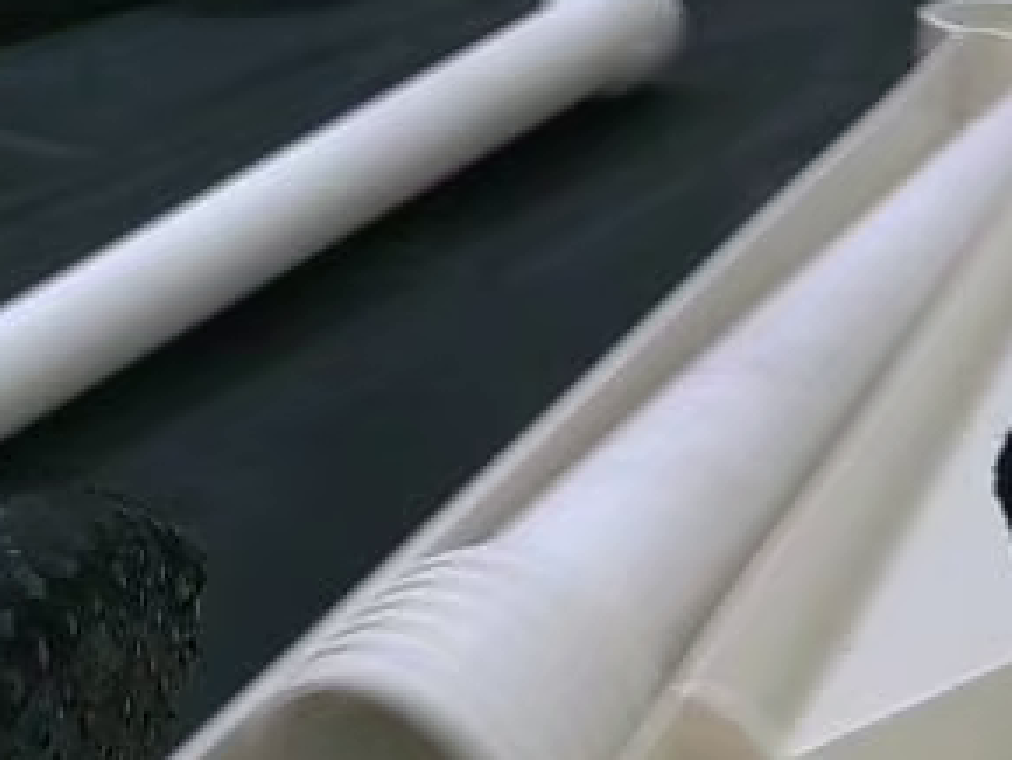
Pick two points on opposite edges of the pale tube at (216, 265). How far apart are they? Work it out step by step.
Physical size ~ 3.2 cm
Opposite edges: (183, 206), (236, 300)
Apparent size = sqrt((236 - 183)**2 + (300 - 206)**2) = 108 px
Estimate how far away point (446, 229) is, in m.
0.467
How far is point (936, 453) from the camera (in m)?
0.307
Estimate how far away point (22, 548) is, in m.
0.084
